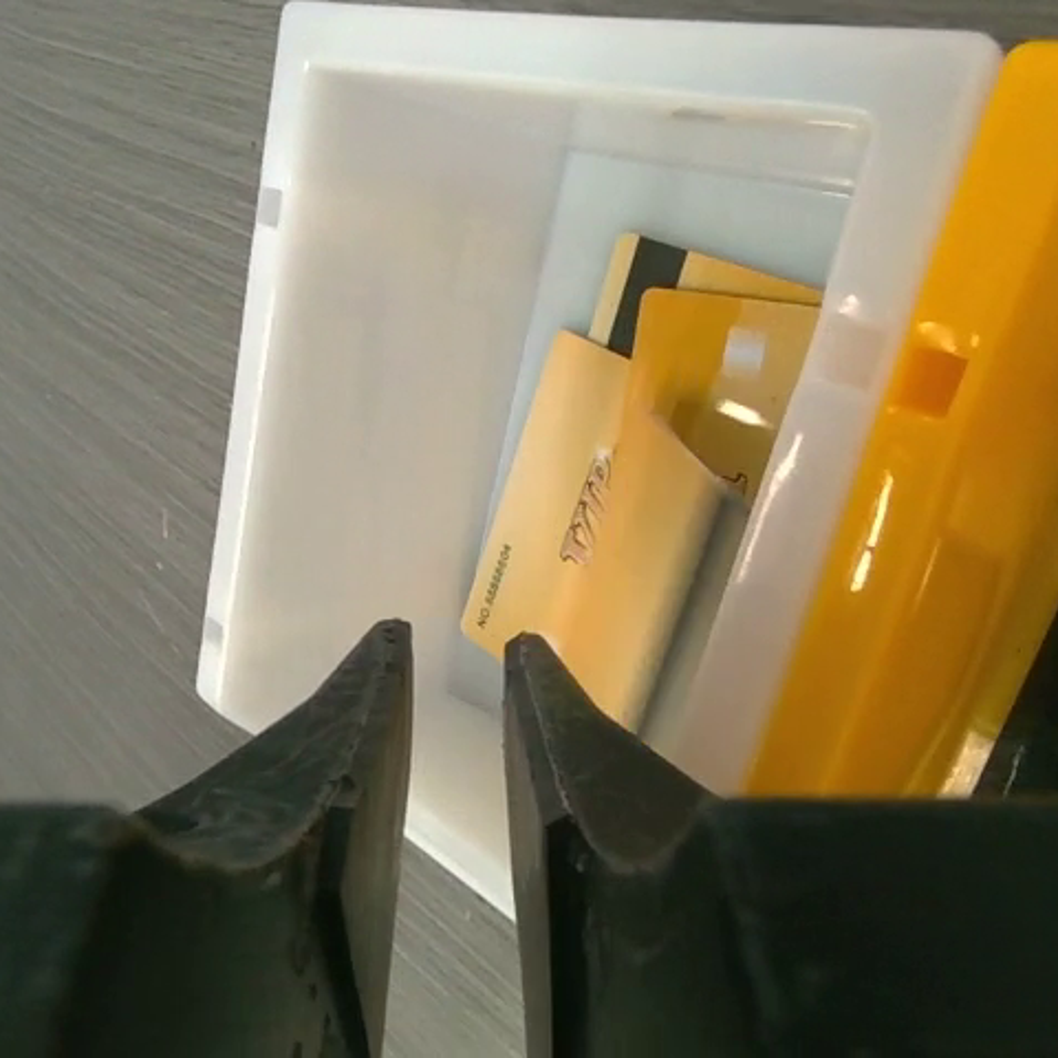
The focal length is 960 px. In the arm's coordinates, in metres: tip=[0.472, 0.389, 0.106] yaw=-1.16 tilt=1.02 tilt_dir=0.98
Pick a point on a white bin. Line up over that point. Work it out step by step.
White bin: pixel (375, 331)
Where the gripper would land: (694, 588)
Offset right in the image ~ -0.049 m
Offset up in the image ~ 0.054 m
Image right, in the arm's axes = (cos(yaw), sin(yaw)) = (cos(-1.16), sin(-1.16)) = (0.399, -0.917)
Image up, in the arm's axes = (-sin(yaw), cos(yaw)) = (0.917, 0.399)
Move = offset right * image right + offset up * image up = -0.049 * (0.399, -0.917) + 0.054 * (0.917, 0.399) = (0.030, 0.066) m
New position = tip + move = (0.472, 0.389) + (0.030, 0.066) = (0.502, 0.455) m
Length of the move = sqrt(0.030**2 + 0.066**2) = 0.072 m
Lined up before the move (within 0.02 m)? 0.072 >= 0.02, so no
